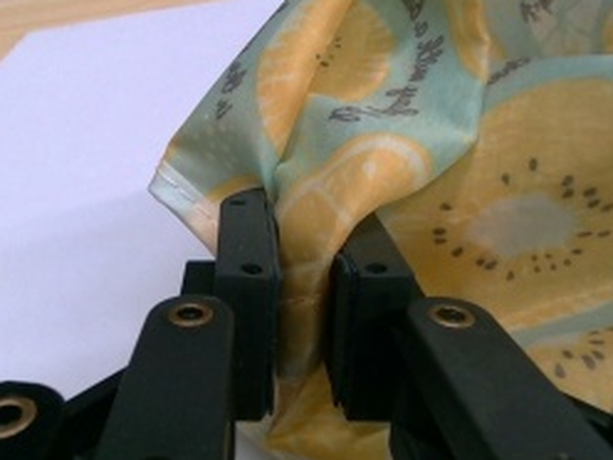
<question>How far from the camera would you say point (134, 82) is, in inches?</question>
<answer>12.8in</answer>
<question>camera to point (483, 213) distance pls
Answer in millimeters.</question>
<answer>124mm</answer>
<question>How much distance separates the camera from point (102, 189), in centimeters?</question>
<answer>26.8cm</answer>
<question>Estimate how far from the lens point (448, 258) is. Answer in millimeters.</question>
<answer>129mm</answer>
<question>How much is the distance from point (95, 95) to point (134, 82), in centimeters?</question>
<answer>2.6cm</answer>
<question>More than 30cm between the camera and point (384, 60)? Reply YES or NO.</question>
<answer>NO</answer>
